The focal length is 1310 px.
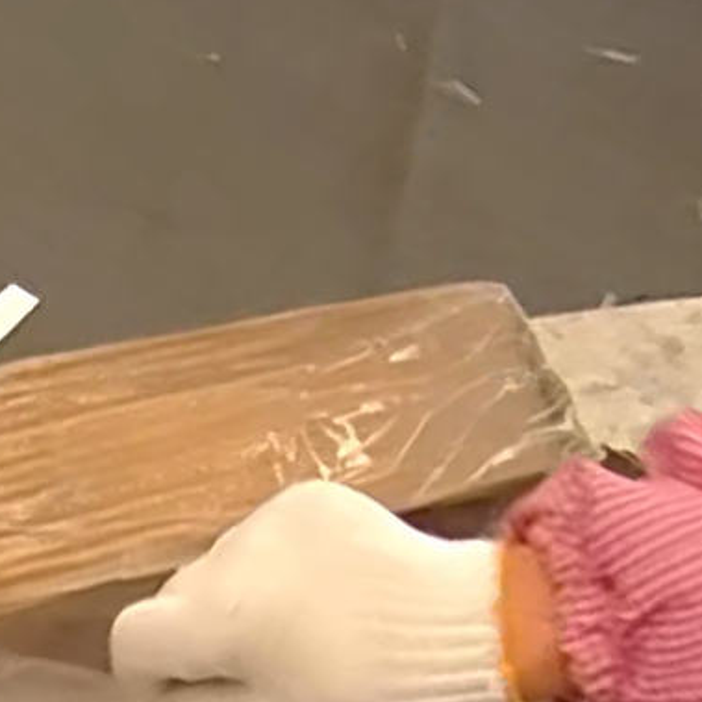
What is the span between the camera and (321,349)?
0.528m

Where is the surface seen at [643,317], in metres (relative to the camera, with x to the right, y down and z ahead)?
(0.183, -0.022, 0.857)

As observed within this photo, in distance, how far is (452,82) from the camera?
2252 millimetres

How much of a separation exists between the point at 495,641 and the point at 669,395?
435mm

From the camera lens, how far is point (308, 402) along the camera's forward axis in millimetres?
518

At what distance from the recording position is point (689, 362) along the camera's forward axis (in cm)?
84.5

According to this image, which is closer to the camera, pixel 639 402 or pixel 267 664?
pixel 267 664

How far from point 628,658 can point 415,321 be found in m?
0.186

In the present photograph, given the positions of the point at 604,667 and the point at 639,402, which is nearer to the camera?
the point at 604,667

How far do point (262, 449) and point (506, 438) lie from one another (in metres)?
0.107

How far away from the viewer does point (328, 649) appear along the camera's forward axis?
41.3cm

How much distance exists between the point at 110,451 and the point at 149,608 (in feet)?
0.238

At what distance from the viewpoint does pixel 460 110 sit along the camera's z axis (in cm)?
226.6

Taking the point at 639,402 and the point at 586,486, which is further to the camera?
the point at 639,402

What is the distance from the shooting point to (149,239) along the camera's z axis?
6.912 feet

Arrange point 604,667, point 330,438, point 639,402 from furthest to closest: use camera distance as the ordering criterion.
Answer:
point 639,402, point 330,438, point 604,667

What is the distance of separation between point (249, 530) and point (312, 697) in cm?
5.9

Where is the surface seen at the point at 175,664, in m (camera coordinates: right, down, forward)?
(-0.058, 0.102, 0.425)

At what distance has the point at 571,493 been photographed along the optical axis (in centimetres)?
43.3

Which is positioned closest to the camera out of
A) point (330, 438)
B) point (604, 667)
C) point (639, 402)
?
point (604, 667)

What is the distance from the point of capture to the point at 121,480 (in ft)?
1.574

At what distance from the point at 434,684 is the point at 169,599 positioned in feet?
0.291

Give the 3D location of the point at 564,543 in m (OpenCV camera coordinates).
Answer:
(0.066, 0.060, 0.424)
